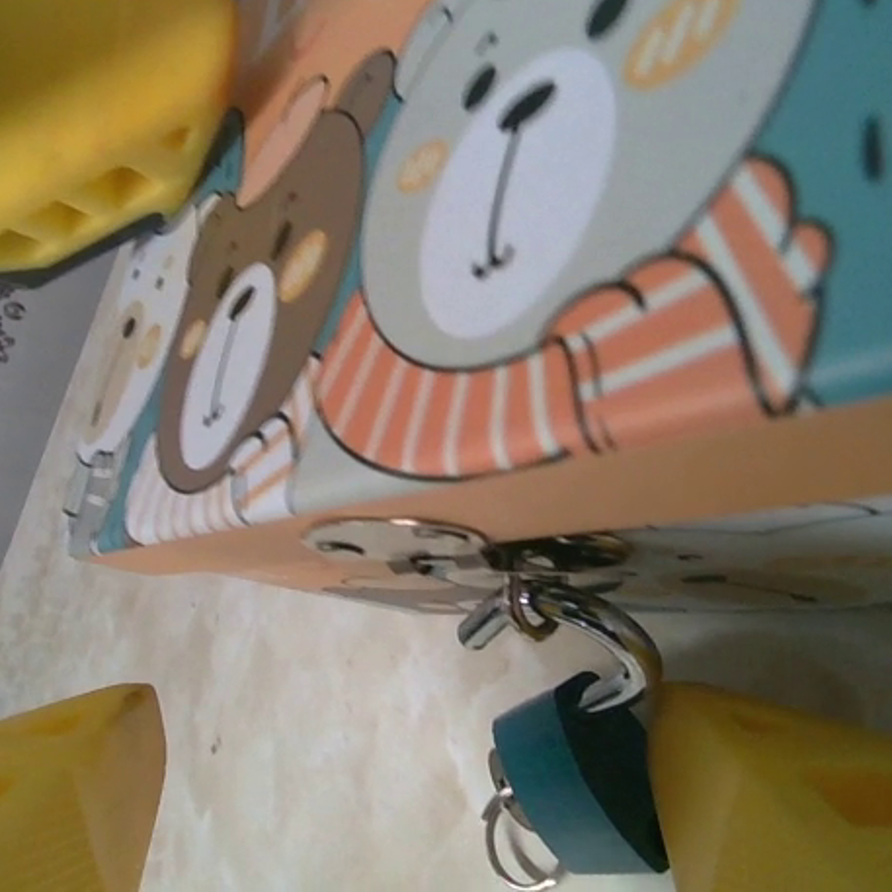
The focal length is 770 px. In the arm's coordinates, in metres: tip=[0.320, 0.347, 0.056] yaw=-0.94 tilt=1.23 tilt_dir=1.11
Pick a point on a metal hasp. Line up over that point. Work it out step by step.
Metal hasp: pixel (422, 543)
Going straight down, the gripper lands at: (509, 736)
Gap right in the picture ~ 0.023 m, after correcting for the viewing angle (in raw pixels, the point is left of the landing spot)
Gap up in the picture ~ 0.011 m
Picture right, in the arm's axes = (cos(yaw), sin(yaw)) = (cos(-0.94), sin(-0.94)) = (0.590, -0.808)
Picture up, in the arm's axes = (-sin(yaw), cos(yaw)) = (0.808, 0.590)
Move = gap right * picture right + gap up * picture up = 0.023 * (0.590, -0.808) + 0.011 * (0.808, 0.590) = (0.022, -0.012) m
New position = tip + move = (0.320, 0.347) + (0.022, -0.012) = (0.342, 0.335) m
Distance to move = sqrt(0.022**2 + (-0.012)**2) = 0.025 m
Lined up already (within 0.02 m)? 0.025 >= 0.02, so no
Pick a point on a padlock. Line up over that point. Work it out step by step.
Padlock: pixel (582, 781)
Going straight down, the gripper lands at: (509, 736)
Gap right in the picture ~ 0.010 m
Gap up in the picture ~ -0.006 m
Picture right, in the arm's axes = (cos(yaw), sin(yaw)) = (cos(-0.94), sin(-0.94)) = (0.590, -0.808)
Picture up, in the arm's axes = (-sin(yaw), cos(yaw)) = (0.808, 0.590)
Move = gap right * picture right + gap up * picture up = 0.010 * (0.590, -0.808) + (-0.006) * (0.808, 0.590) = (0.001, -0.012) m
New position = tip + move = (0.320, 0.347) + (0.001, -0.012) = (0.321, 0.335) m
Distance to move = sqrt(0.001**2 + (-0.012)**2) = 0.012 m
Lined up already (within 0.02 m)? 0.012 < 0.02, so yes
